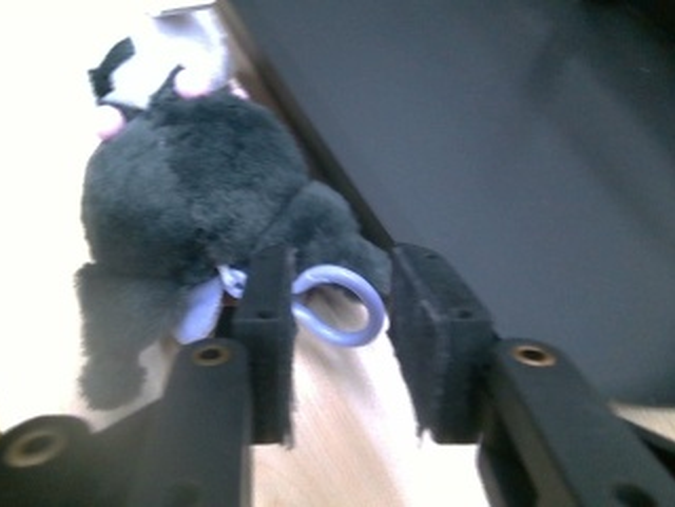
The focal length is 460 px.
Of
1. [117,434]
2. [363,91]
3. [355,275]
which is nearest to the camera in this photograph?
[117,434]

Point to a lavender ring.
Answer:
[378, 307]

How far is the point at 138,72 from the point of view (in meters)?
0.142

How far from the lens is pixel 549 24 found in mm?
199

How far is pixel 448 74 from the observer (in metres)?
0.192

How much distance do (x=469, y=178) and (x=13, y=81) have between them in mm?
196

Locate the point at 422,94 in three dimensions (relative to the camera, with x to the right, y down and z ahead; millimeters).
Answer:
(34, -65, 189)

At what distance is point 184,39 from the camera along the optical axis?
0.145 metres

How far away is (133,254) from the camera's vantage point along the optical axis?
0.430 ft

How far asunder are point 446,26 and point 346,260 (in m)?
0.130

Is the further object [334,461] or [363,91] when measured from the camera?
[363,91]

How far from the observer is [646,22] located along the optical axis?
19.6 cm

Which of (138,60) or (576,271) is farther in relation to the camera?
(576,271)

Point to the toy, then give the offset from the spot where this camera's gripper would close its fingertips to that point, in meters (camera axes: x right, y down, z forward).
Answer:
(197,178), offset (-0.041, -0.028, 0.017)

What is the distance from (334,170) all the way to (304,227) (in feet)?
0.129

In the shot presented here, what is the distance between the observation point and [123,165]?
0.429 feet

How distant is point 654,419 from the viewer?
0.150 metres

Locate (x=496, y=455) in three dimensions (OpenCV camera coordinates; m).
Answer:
(0.023, 0.029, 0.069)
